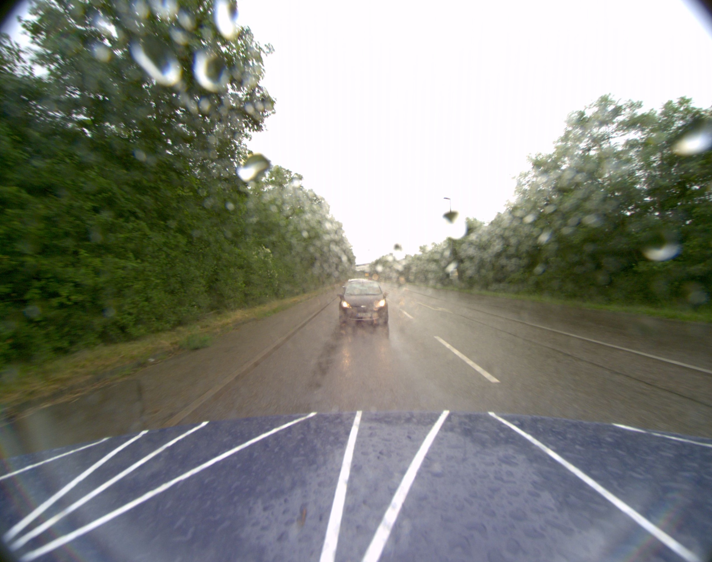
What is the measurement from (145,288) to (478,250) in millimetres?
26776

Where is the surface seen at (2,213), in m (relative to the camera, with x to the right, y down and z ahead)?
(-5.79, -1.11, 4.33)

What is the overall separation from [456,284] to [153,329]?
28.6 m

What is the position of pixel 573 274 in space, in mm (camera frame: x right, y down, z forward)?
(10971, -326, 12781)

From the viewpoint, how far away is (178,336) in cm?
690

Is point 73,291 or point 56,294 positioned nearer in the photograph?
point 56,294

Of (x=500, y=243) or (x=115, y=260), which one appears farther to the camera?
(x=500, y=243)

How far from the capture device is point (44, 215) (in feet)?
14.9

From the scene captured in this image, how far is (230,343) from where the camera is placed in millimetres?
7175

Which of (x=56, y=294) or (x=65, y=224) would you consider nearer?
(x=56, y=294)

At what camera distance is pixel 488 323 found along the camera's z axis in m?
8.70

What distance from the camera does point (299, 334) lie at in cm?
802

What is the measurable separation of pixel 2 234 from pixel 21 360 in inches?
77.7

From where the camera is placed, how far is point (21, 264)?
16.1ft

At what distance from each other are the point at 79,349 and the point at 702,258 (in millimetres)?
17427

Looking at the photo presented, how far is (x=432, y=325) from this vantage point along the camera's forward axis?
8654 mm

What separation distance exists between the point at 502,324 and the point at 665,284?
21.6 feet

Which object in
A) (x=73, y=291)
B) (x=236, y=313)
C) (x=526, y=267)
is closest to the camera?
(x=73, y=291)

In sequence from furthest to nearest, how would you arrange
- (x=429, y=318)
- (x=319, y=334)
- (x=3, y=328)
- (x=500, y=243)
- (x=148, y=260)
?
(x=500, y=243), (x=429, y=318), (x=319, y=334), (x=148, y=260), (x=3, y=328)

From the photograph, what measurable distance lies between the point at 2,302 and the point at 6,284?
972mm

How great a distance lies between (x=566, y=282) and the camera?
1387 cm

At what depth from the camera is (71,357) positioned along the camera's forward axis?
4.89 metres

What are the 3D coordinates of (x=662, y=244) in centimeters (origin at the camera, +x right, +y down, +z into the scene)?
(1103, -131, 905)
